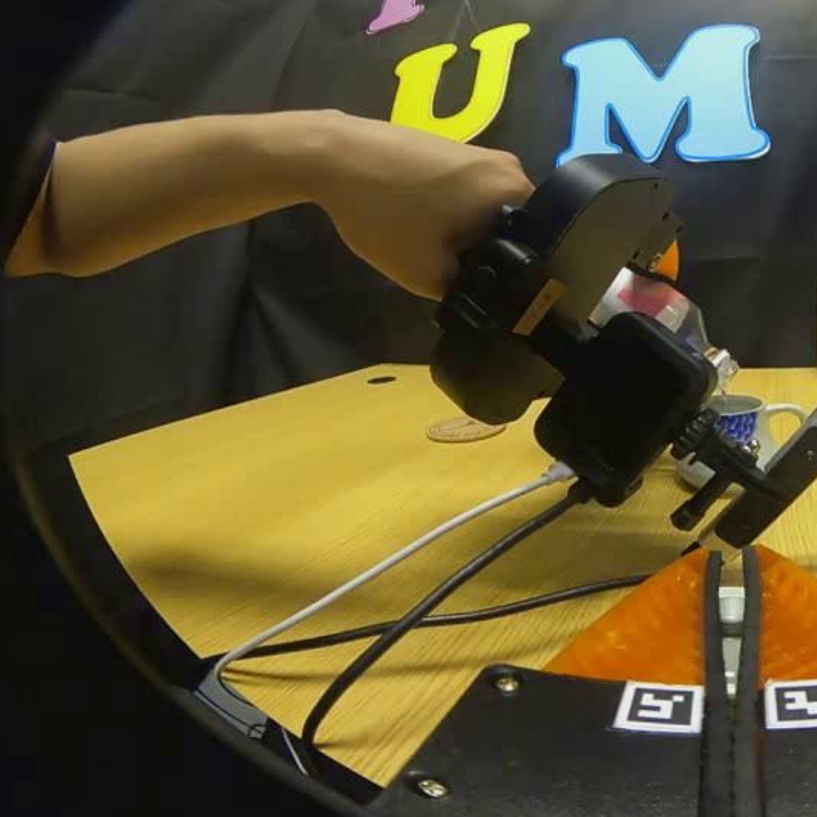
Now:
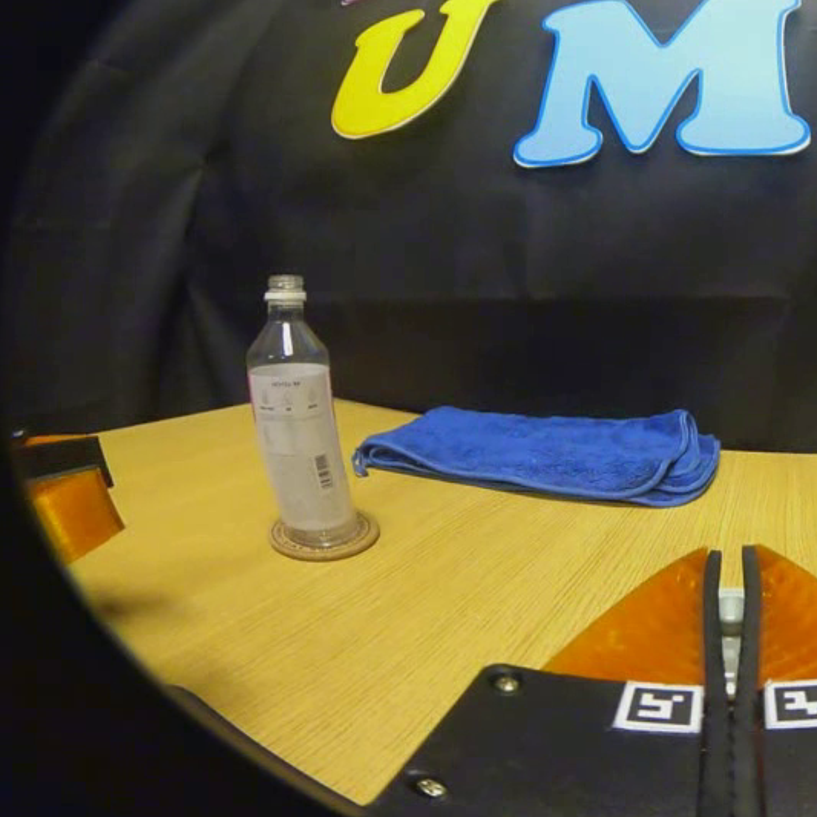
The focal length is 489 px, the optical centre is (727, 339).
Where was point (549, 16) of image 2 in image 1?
[567, 53]
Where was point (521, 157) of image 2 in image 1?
[562, 167]
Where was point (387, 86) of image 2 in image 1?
[438, 112]
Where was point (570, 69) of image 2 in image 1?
[591, 99]
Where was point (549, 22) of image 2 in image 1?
[567, 58]
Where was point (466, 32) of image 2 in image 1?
[501, 67]
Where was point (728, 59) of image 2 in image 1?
[708, 88]
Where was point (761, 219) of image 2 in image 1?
[738, 204]
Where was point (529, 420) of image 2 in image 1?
hidden
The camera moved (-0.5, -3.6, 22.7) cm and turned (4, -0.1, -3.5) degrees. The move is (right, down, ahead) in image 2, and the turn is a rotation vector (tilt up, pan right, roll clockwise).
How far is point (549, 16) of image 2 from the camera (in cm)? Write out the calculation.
In image 1: (567, 53)
Lens distortion: too large to triangulate
Estimated depth ≈ 48.2 cm
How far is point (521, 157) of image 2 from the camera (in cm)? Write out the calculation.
In image 1: (562, 167)
Lens distortion: too large to triangulate
Estimated depth ≈ 49.1 cm
